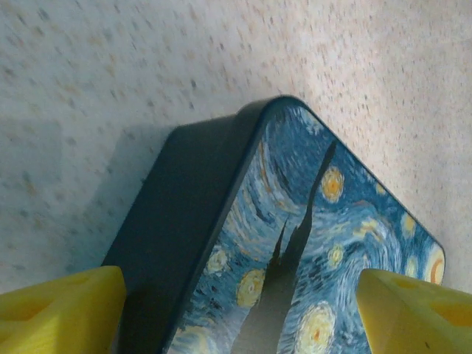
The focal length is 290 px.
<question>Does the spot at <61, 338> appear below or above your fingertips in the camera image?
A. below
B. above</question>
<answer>A</answer>
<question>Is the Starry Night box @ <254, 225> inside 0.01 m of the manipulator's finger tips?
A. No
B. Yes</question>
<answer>A</answer>
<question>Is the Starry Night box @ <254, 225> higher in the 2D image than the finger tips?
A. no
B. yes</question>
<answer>B</answer>
